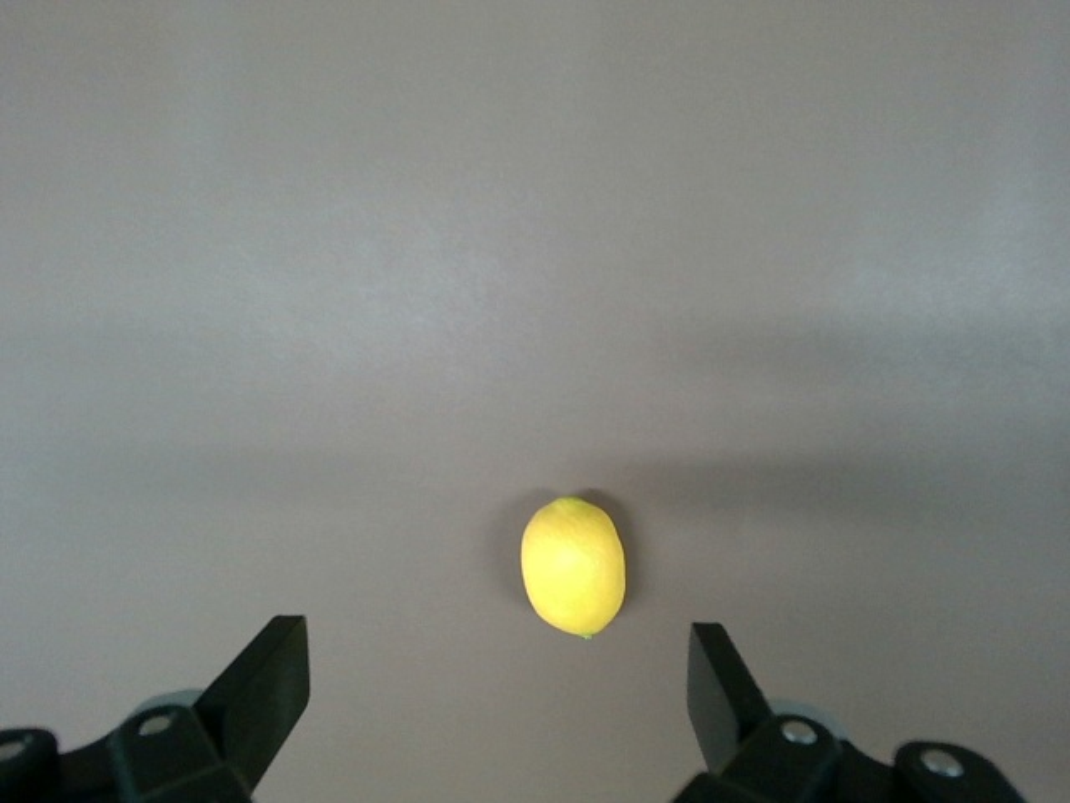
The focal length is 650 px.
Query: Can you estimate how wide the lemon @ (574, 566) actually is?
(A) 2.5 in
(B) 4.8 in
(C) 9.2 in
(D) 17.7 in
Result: A
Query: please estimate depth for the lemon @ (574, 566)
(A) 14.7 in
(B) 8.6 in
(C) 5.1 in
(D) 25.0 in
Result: A
